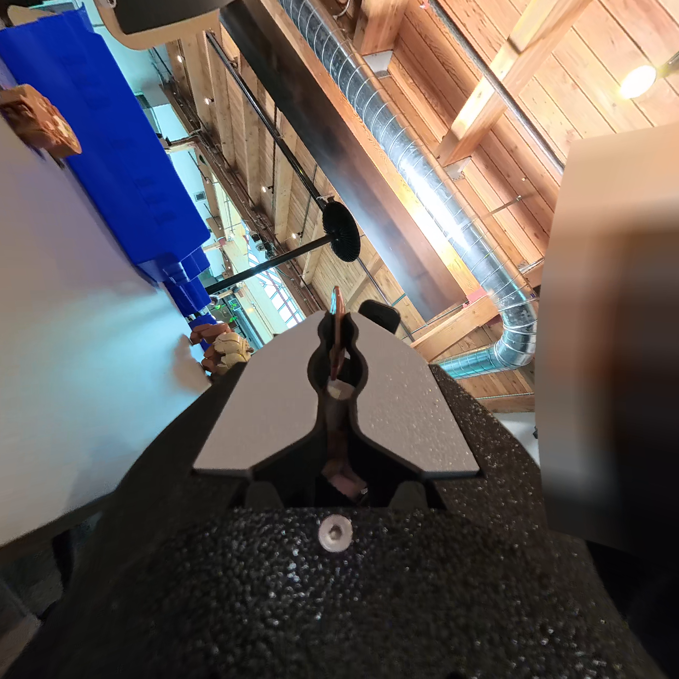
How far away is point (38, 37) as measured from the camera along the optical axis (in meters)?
0.318

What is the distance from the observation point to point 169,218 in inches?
14.72

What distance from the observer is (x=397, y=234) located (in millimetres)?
2585

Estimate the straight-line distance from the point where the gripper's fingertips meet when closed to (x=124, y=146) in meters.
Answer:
0.405

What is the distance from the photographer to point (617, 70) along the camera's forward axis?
1.618 metres

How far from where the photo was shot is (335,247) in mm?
2066

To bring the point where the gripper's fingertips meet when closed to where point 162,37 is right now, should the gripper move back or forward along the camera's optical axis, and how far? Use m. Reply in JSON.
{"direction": "forward", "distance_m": 0.391}

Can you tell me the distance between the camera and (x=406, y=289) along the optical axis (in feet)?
8.083

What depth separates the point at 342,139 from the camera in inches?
105.63

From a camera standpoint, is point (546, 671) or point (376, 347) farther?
point (376, 347)

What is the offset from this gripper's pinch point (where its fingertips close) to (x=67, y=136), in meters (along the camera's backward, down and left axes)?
(-0.077, -0.145, 0.208)

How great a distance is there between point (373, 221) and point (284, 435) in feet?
8.976

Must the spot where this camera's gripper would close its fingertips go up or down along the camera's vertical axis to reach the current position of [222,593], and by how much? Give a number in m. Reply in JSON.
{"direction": "down", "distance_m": 0.049}

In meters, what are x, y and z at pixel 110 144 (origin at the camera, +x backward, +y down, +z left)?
(-0.346, -0.237, 0.279)

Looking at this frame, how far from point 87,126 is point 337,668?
51.8 cm

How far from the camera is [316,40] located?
2260mm

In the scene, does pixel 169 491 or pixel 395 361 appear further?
pixel 395 361

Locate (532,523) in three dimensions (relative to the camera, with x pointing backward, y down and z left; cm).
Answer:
(-5.4, 3.5, -3.7)

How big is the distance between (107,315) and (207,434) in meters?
0.132

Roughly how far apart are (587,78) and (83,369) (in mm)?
2784

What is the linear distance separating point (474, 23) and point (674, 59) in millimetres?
1285

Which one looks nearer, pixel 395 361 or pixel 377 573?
pixel 377 573

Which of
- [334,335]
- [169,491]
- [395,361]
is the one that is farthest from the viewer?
[334,335]

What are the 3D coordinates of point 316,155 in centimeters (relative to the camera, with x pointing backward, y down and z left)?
(-259.3, -167.2, 21.1)

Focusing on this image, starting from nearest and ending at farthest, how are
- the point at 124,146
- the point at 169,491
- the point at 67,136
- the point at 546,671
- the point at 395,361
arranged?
the point at 546,671 < the point at 169,491 < the point at 395,361 < the point at 67,136 < the point at 124,146

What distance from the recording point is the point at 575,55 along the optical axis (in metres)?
1.727
